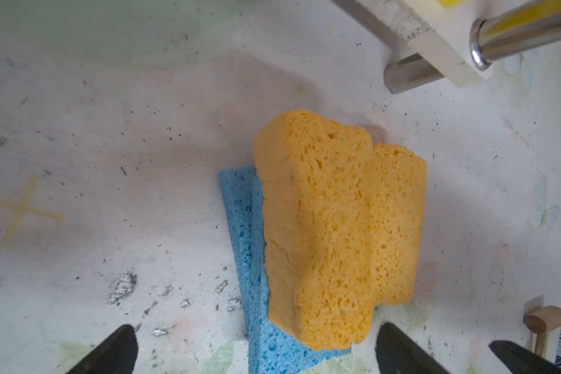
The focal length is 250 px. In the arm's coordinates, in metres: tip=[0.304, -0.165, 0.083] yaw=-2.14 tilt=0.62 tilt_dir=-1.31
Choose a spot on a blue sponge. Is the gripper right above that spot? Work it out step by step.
Blue sponge: pixel (278, 357)
Going straight down, the gripper lands at: (206, 282)
Gap right in the picture ≈ 0.036 m
Gap up in the picture ≈ -0.040 m
Picture right, in the arm's axes = (cos(yaw), sin(yaw)) = (cos(-2.14), sin(-2.14)) = (-0.539, -0.842)
Picture up, in the arm's axes = (-sin(yaw), cos(yaw)) = (0.842, -0.539)
Move = gap right * picture right + gap up * picture up = 0.036 * (-0.539, -0.842) + (-0.040) * (0.842, -0.539) = (-0.053, -0.009) m
Goal = tip + move = (0.304, -0.165) + (-0.053, -0.009) = (0.251, -0.174) m
Length of the move = sqrt((-0.053)^2 + (-0.009)^2) = 0.054 m
Lined up (within 0.02 m)? 0.054 >= 0.02, so no
